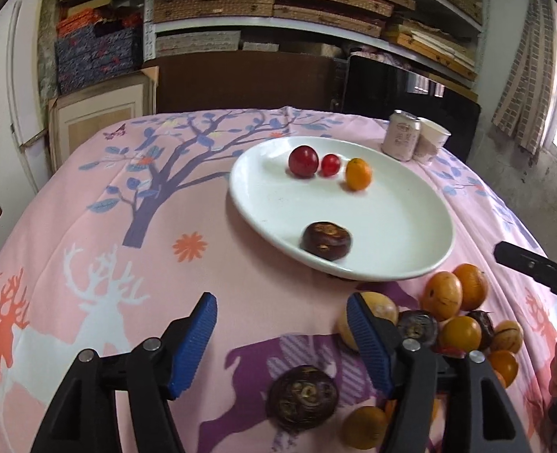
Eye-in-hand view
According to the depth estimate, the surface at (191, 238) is 21.5 cm from the camera.
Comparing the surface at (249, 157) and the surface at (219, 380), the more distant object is the surface at (249, 157).
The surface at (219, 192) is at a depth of 26.8 cm.
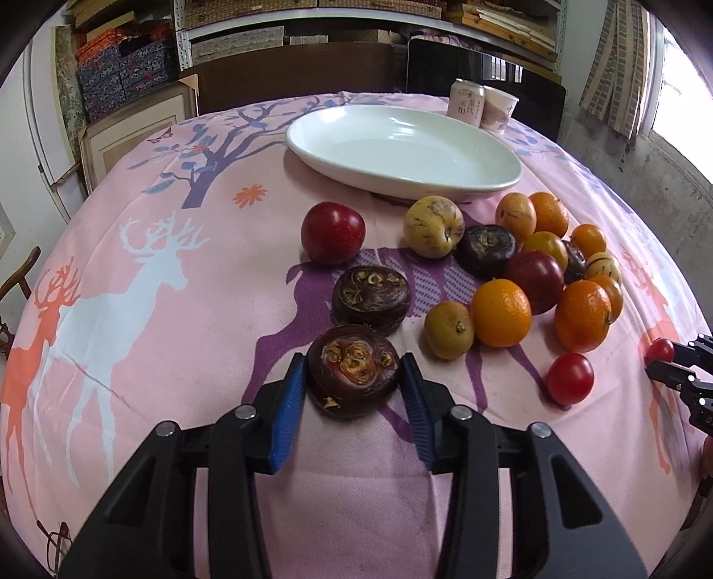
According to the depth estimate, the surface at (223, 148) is 30.1 cm from the camera.
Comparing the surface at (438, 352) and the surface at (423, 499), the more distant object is the surface at (438, 352).
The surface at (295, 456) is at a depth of 10.3 cm.
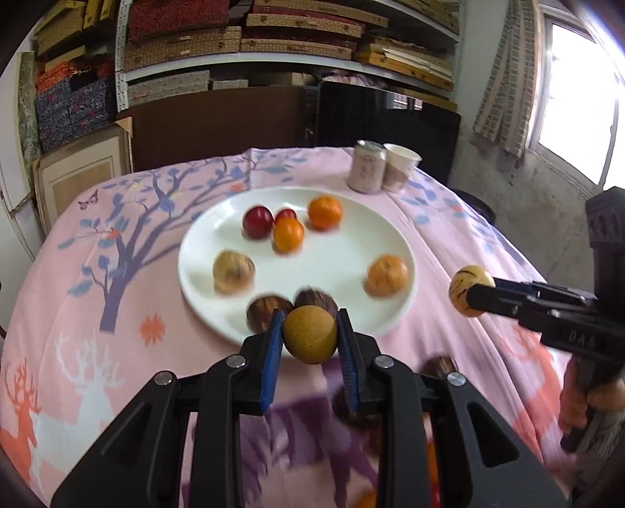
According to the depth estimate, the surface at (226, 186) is 39.9 cm from the camera.
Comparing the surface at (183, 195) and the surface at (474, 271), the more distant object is the surface at (183, 195).
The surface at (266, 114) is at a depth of 93.9 cm.
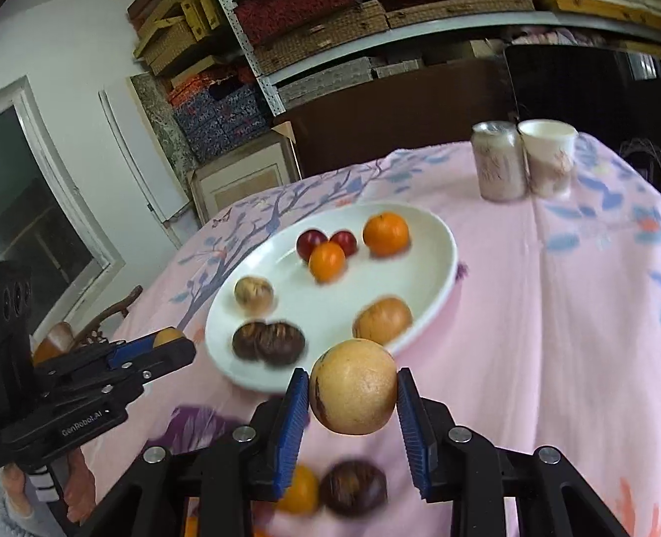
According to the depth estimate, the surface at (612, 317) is 14.9 cm from the camera.
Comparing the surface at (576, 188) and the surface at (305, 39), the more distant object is the surface at (305, 39).
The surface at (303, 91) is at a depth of 111.8 cm.
